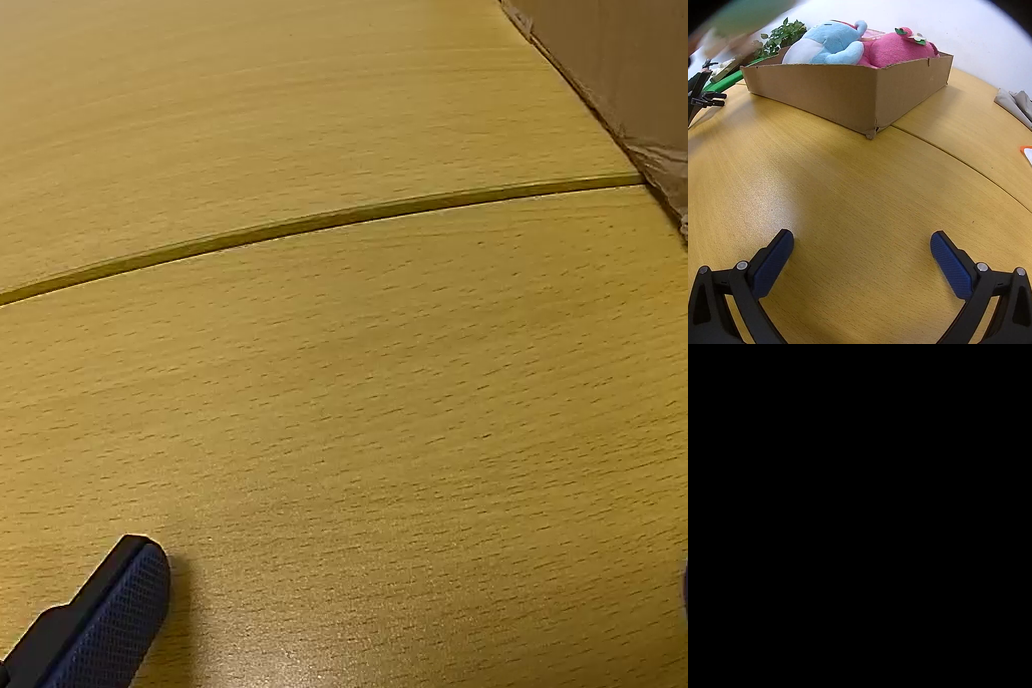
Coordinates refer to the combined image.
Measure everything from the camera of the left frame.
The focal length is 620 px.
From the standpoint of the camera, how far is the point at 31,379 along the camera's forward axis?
0.162m

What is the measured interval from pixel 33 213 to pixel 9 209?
0.015 m

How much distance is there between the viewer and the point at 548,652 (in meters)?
0.104

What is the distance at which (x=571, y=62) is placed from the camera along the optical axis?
0.208 meters

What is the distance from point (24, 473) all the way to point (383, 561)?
3.74 inches

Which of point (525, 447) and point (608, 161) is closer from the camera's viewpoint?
point (525, 447)

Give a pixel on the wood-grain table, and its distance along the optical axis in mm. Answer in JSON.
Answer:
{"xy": [236, 122], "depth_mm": 228}

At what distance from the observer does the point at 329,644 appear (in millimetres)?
112

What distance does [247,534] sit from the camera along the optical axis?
128 mm

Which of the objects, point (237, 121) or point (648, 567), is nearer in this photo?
point (648, 567)

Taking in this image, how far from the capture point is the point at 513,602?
11.2cm

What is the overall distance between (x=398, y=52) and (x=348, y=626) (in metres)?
0.236

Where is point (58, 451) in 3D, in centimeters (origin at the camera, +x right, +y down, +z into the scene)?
(-7.5, 2.7, 14.6)

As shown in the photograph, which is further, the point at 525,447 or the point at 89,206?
the point at 89,206

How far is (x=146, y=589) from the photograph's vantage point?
0.343 ft

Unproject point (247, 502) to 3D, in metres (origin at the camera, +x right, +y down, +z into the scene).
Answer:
(-0.022, 0.035, 0.133)

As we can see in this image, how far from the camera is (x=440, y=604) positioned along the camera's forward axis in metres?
0.114

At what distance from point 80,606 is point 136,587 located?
15 mm
